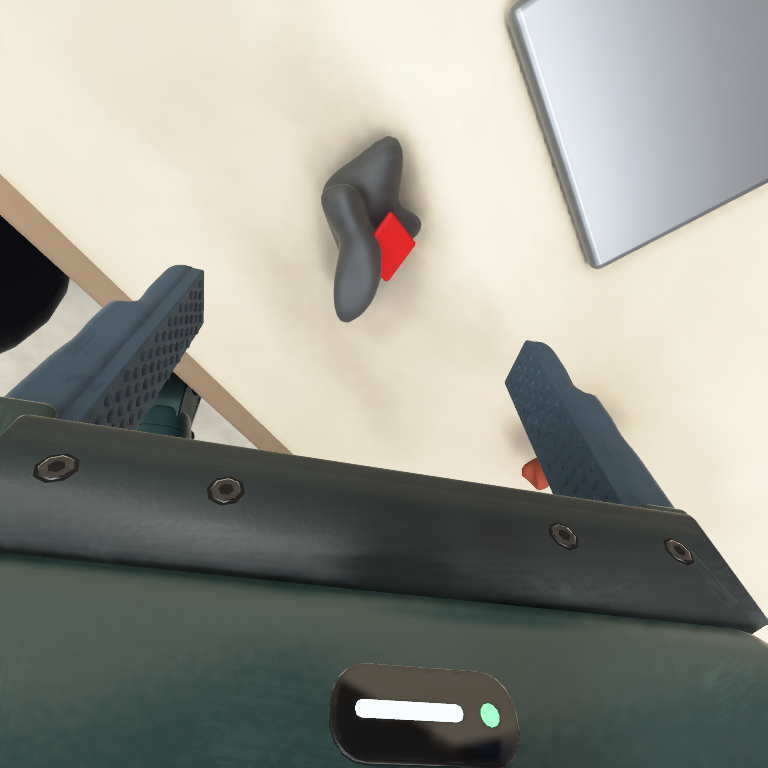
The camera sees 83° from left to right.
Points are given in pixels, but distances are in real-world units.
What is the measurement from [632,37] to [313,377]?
22.9 centimetres

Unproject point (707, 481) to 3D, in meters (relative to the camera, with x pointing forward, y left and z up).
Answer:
(0.356, -0.268, -0.081)

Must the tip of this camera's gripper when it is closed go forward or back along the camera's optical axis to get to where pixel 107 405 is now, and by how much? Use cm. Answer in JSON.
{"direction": "back", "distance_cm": 6.6}

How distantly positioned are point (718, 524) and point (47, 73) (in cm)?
56.0

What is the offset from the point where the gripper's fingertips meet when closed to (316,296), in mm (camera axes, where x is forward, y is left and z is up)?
(98, 34, 32)

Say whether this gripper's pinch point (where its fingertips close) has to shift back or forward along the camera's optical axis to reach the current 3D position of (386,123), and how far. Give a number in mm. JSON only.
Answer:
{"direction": "forward", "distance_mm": 49}

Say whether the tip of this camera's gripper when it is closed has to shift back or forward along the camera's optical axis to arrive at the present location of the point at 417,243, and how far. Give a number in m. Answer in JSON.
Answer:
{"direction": "forward", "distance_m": 0.082}

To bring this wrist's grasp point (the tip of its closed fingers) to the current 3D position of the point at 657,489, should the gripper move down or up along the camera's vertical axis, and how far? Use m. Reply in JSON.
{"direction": "down", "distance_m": 0.044}

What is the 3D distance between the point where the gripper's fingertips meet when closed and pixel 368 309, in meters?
0.11

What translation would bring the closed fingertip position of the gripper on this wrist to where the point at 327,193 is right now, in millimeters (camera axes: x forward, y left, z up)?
(34, 19, 64)

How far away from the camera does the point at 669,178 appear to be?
209mm

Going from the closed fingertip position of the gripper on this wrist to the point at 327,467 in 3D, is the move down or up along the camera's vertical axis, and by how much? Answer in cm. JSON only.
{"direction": "down", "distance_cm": 3.1}

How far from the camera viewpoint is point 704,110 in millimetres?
193

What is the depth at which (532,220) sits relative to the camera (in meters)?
0.23

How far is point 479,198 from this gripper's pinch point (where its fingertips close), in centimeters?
11.7

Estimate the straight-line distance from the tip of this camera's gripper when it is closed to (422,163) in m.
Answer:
0.11

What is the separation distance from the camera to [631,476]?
10.3cm

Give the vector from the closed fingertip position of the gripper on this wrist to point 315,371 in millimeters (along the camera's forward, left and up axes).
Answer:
(129, 39, -10)

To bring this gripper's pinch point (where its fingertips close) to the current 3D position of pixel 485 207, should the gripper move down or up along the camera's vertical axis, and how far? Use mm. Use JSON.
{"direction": "up", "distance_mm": 73}

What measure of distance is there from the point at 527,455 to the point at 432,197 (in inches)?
8.11
